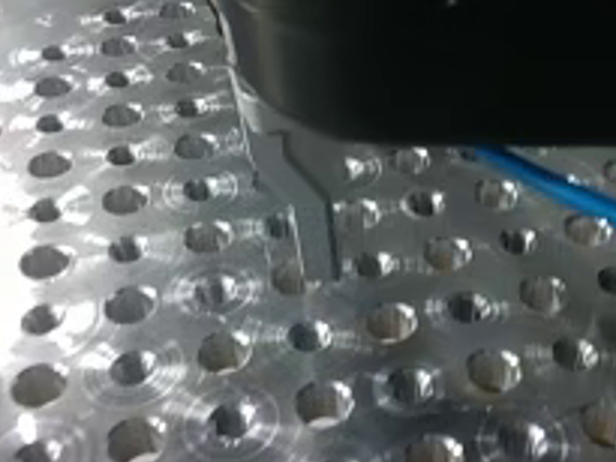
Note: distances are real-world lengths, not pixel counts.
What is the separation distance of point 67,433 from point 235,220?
0.169 ft

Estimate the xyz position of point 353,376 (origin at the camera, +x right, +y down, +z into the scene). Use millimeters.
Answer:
(7, 24, 150)

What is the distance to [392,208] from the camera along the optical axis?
7.06 inches

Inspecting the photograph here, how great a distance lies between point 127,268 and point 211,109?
5.0 cm

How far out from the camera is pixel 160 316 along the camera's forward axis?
0.163m

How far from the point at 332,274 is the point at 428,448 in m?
0.038

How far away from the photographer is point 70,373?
6.11 inches

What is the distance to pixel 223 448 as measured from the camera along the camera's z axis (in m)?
0.142

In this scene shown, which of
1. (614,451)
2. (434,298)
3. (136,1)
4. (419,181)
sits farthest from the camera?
(136,1)

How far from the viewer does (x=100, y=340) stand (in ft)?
0.524

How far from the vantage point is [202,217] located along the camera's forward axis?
181 mm

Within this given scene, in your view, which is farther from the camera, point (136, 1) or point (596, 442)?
point (136, 1)

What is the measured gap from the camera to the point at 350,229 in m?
0.175

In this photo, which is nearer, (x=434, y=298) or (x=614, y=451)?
(x=614, y=451)

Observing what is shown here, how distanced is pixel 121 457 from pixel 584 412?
0.072 meters

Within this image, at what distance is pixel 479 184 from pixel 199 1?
9.8cm

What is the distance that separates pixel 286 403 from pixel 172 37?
0.375ft

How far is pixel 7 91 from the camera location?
0.703 ft

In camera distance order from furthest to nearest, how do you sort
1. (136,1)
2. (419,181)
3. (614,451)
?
(136,1) > (419,181) > (614,451)

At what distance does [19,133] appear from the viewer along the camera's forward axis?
0.203 m

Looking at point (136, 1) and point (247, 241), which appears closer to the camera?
point (247, 241)

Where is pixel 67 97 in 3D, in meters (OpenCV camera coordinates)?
(-0.053, -0.030, 0.212)

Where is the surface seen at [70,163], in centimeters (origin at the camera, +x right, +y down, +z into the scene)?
(-4.8, -1.4, 19.5)
